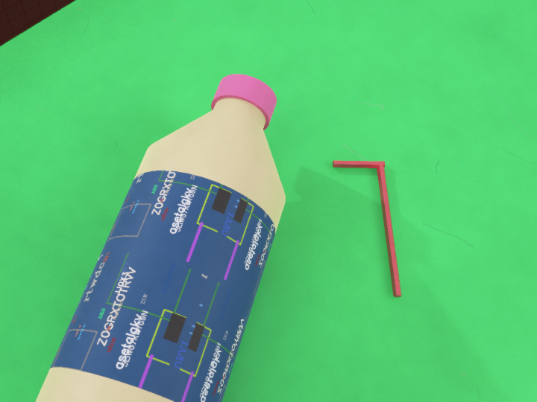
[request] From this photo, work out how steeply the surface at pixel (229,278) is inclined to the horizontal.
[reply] Roughly 42 degrees.
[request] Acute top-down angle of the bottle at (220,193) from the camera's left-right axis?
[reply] Roughly 73 degrees.
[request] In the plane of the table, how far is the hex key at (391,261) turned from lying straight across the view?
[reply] Roughly 87 degrees.
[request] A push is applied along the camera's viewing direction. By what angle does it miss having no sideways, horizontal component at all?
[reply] Roughly 26 degrees.
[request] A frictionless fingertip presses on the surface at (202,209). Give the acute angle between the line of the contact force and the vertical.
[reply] Roughly 4 degrees.
